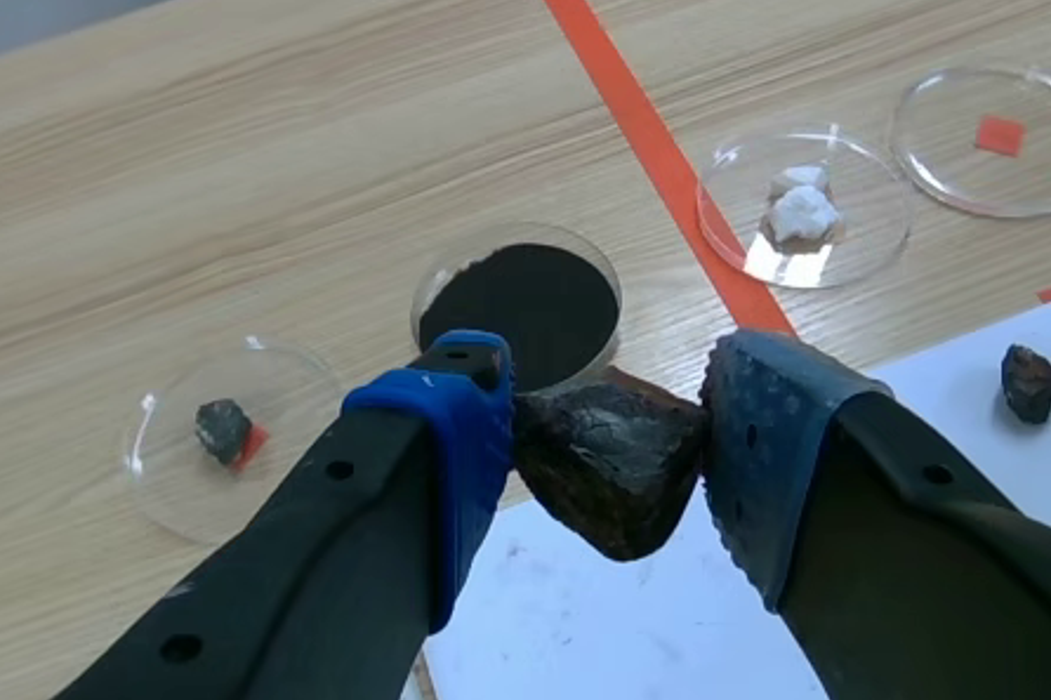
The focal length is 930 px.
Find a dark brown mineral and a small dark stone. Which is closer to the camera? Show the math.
Dark brown mineral: at (611, 477), depth ≈ 13.9 cm
Small dark stone: at (222, 427), depth ≈ 35.6 cm
Comparison: 13.9 < 35.6
Closer: dark brown mineral
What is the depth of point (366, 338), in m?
0.395
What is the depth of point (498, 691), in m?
0.311
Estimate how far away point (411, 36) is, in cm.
49.7
